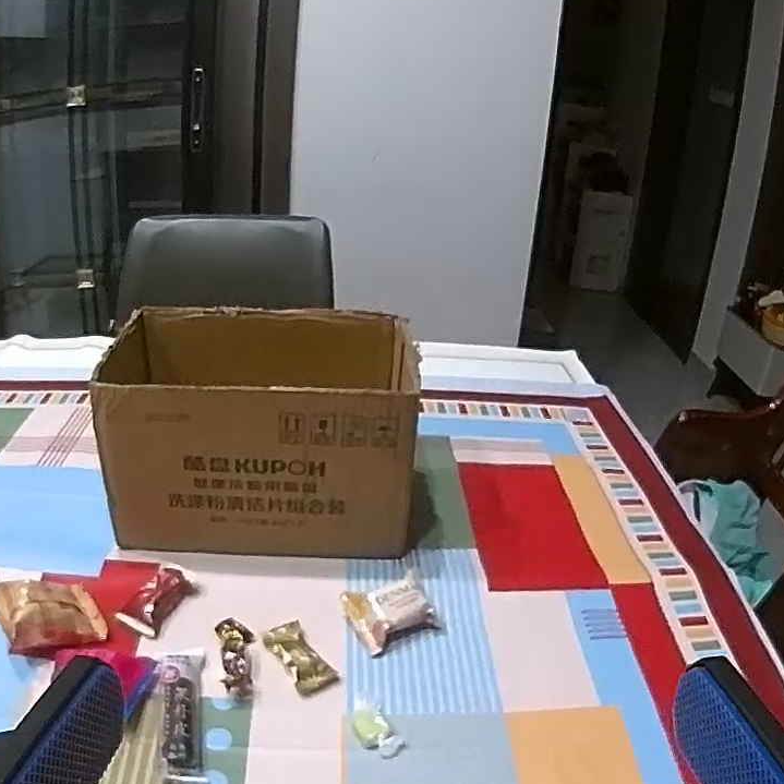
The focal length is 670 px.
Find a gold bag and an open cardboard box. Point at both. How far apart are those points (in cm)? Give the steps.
Gold bag: at (49, 612), depth ≈ 40.1 cm
Open cardboard box: at (265, 450), depth ≈ 46.0 cm
Gap across the image ≈ 17.9 cm
Depth gap = 46.0 - 40.1 = 5.9 cm
Straight-line distance = √(gap across the image² + depth gap²) = √(17.9² + 5.9²) = 18.8 cm
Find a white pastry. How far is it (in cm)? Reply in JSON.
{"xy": [390, 610], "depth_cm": 44.5}
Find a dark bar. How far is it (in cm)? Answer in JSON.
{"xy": [180, 715], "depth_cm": 36.5}
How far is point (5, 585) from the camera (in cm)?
41.0
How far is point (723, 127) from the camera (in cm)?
248.4
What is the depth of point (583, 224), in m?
3.467
